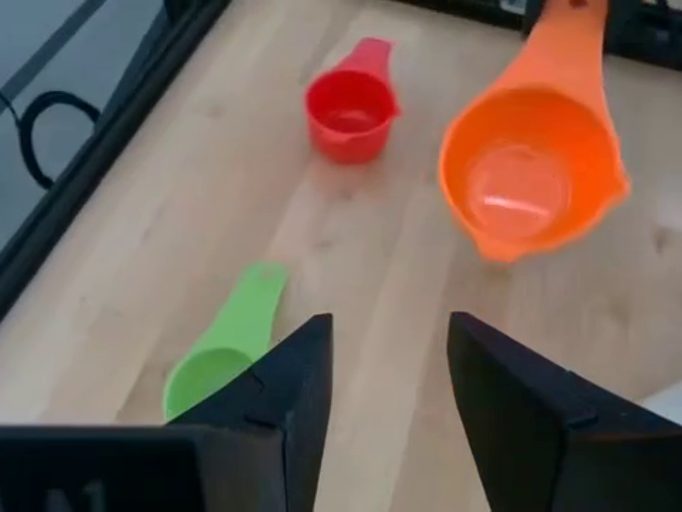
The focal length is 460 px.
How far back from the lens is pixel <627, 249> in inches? 14.5
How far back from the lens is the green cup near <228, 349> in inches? 11.6
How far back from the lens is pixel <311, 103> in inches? 15.1
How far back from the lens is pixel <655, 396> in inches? 11.5
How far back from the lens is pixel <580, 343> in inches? 13.1
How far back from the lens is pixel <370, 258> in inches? 14.3
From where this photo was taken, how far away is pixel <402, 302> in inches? 13.6
